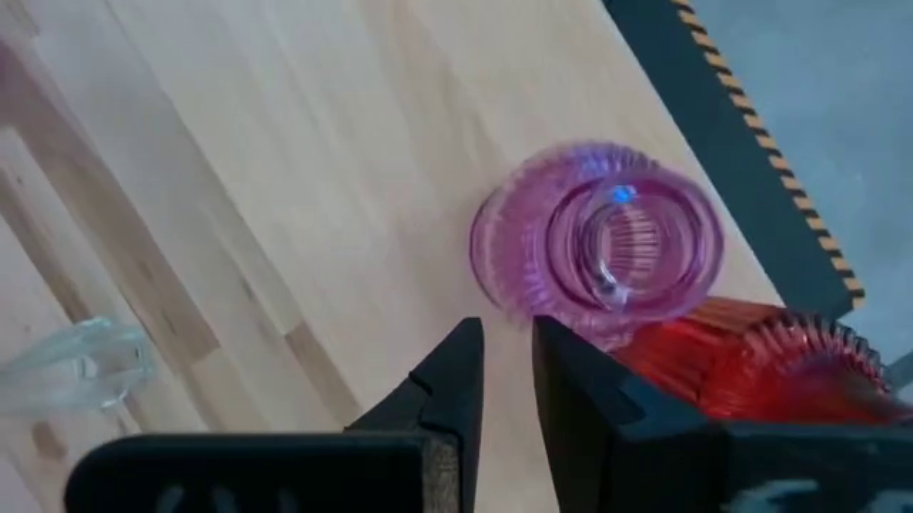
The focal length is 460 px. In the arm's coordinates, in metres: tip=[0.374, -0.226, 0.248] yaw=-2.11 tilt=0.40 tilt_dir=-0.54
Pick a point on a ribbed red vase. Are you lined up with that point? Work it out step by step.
Ribbed red vase: at (788, 369)
Spot straight below the gripper: (489, 305)
Offset right in the image ≈ 0.075 m
Offset up in the image ≈ -0.011 m
Image right, in the arm's axes = (cos(yaw), sin(yaw)) = (cos(-2.11), sin(-2.11)) = (-0.513, -0.858)
Image up, in the arm's axes = (-sin(yaw), cos(yaw)) = (0.858, -0.513)
Move = offset right × image right + offset up × image up = 0.075 × (-0.513, -0.858) + (-0.011) × (0.858, -0.513) = (-0.048, -0.059) m
New position = tip + move = (0.374, -0.226) + (-0.048, -0.059) = (0.326, -0.285) m
Length of the move = √((-0.048)² + (-0.059)²) = 0.076 m
Lined up (within 0.02 m)? 0.076 ≥ 0.02, so no
